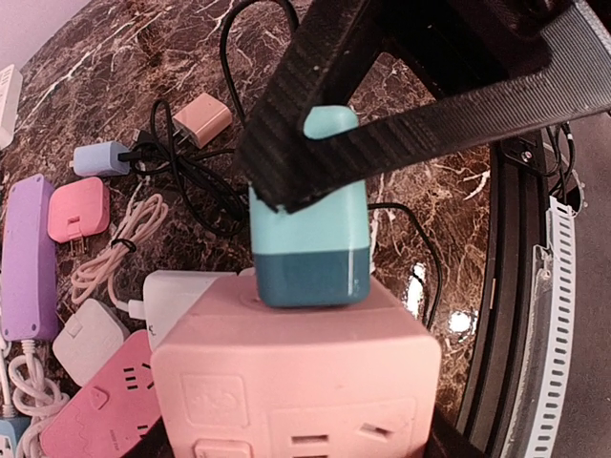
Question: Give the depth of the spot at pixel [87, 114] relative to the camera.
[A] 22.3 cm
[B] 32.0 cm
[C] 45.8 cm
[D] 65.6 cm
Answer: [B]

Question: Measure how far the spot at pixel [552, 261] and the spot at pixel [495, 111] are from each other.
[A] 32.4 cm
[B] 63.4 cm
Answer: [A]

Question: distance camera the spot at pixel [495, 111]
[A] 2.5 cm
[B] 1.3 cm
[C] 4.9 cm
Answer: [C]

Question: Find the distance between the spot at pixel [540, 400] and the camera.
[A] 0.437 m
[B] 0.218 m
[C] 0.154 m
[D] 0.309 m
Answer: [B]

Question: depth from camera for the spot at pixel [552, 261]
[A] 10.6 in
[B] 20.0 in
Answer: [A]

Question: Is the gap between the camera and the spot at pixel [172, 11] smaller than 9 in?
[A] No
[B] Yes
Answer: [A]

